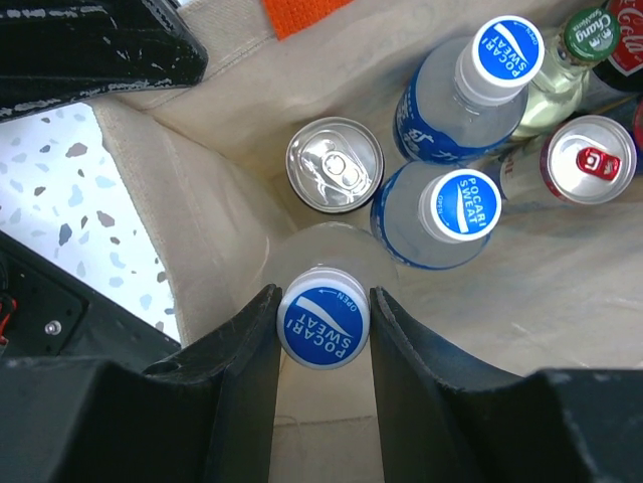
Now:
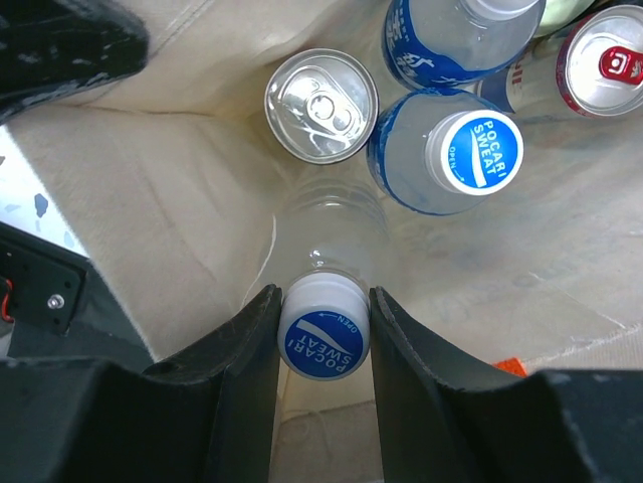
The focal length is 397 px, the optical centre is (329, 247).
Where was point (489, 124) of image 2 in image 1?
[473, 180]
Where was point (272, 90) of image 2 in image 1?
[294, 145]
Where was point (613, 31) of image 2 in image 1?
[587, 135]
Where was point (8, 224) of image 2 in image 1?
[29, 248]
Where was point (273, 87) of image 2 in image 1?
[296, 142]
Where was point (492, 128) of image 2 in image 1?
[475, 184]
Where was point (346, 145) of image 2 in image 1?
[351, 199]
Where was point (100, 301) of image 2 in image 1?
[95, 335]
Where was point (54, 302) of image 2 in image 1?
[52, 328]
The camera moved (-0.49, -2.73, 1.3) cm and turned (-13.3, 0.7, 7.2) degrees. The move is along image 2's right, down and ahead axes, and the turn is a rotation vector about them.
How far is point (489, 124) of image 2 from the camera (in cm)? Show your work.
Same point in image 1: (473, 180)
Lens distortion: small
Corrected for the turn = (473, 180) rotated by (13.3, -0.7, -7.2) degrees = (462, 61)
Disparity in y = 61 - 124 = -63 px
Pixels from centre = 61 - 247 = -186 px
Depth = (focal length * move down - pixels from centre * move ahead) / disparity = (397 * (-2.73) - (-186) * 1.3) / (-63) = (-1083.81 - (-241.8)) / (-63) = -842.01 / (-63) = 13.4 cm
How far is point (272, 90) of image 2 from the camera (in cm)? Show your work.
Same point in image 1: (294, 145)
Lens distortion: small
Corrected for the turn = (294, 145) rotated by (13.3, -0.7, -7.2) degrees = (266, 45)
Disparity in y = 45 - 90 = -45 px
Pixels from centre = 45 - 247 = -202 px
Depth = (focal length * move down - pixels from centre * move ahead) / disparity = (397 * (-2.73) - (-202) * 1.3) / (-45) = (-1083.81 - (-262.6)) / (-45) = -821.21 / (-45) = 18.2 cm
